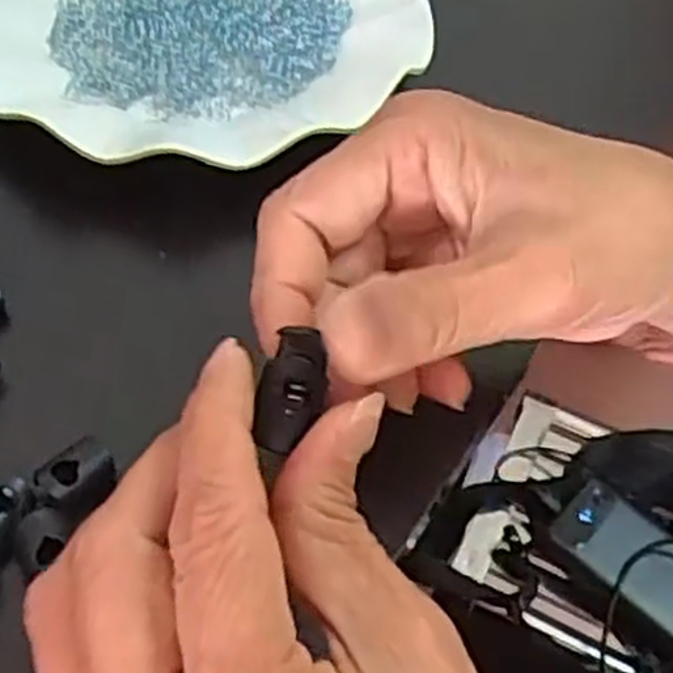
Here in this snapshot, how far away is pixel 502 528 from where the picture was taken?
74.3cm

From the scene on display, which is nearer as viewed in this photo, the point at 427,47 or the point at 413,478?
the point at 413,478

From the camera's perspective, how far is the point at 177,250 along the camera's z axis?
1.192 feet

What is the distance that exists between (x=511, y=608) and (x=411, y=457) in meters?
0.467

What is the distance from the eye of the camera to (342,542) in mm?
205

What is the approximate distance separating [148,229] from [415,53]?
12.2 cm

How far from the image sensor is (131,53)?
375mm

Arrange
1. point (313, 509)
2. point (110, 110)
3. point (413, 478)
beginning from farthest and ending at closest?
1. point (110, 110)
2. point (413, 478)
3. point (313, 509)

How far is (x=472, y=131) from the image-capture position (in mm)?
236

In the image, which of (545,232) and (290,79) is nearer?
(545,232)

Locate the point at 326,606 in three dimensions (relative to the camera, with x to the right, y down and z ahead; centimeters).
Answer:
(-0.2, 5.4, 19.7)

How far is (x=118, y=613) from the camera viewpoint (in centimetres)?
18.1

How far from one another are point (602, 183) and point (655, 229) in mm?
17

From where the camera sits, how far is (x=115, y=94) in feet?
1.192

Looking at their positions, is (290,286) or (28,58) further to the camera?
(28,58)

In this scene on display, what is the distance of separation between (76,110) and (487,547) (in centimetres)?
50.5

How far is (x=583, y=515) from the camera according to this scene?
0.731 meters

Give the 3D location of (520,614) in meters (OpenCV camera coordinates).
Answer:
(0.131, 0.197, 0.713)

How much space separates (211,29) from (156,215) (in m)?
0.083

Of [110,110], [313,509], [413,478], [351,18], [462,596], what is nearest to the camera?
[313,509]

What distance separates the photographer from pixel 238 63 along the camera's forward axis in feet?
1.238

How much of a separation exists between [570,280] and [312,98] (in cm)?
18.2

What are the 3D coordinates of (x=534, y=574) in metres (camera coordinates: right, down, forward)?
(0.144, 0.173, 0.729)
